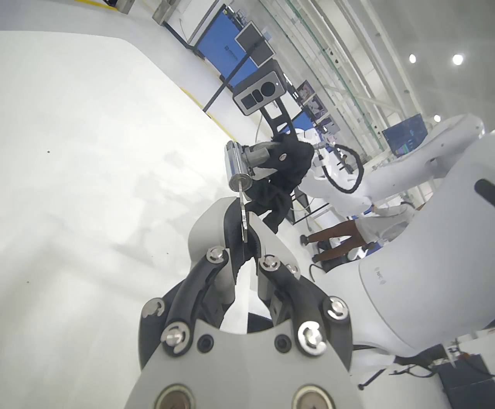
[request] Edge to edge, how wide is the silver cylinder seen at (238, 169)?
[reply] 1.7 cm
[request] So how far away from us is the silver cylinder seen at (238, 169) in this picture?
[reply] 13.4 cm
